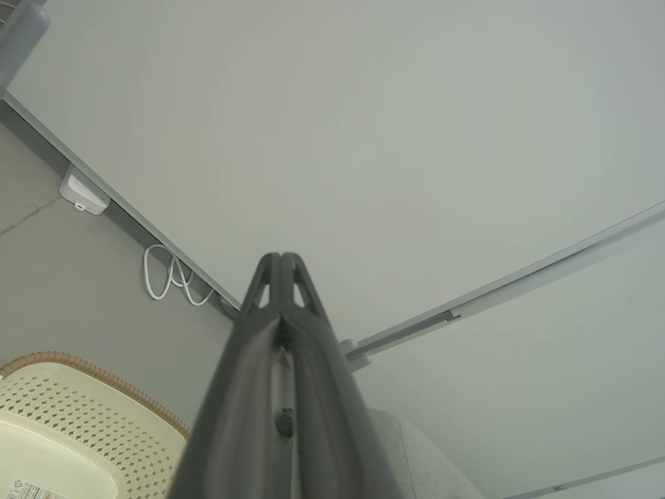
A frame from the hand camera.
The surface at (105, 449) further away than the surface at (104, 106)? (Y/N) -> N
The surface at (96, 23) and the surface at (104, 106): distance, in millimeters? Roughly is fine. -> 133mm
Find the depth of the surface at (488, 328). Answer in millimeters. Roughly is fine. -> 933mm
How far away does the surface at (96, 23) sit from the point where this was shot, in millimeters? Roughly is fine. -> 486mm
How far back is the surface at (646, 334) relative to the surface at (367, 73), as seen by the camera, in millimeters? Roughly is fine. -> 394mm
